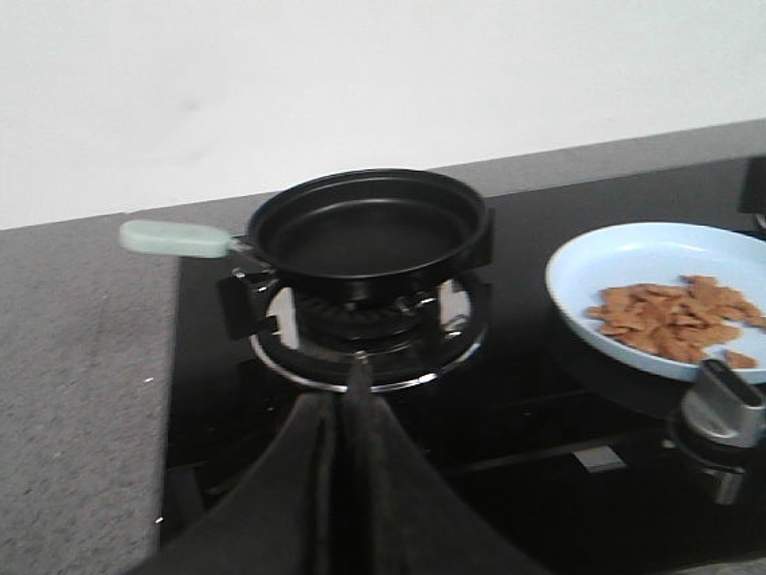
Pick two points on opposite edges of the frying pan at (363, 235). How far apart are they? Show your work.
True size ≈ 22.8 cm
Edge pixels: (120, 236), (488, 236)
Size in pixels = 488 − 120 = 368 px
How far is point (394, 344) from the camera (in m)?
0.44
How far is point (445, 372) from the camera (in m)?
0.44
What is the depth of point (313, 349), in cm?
45.2
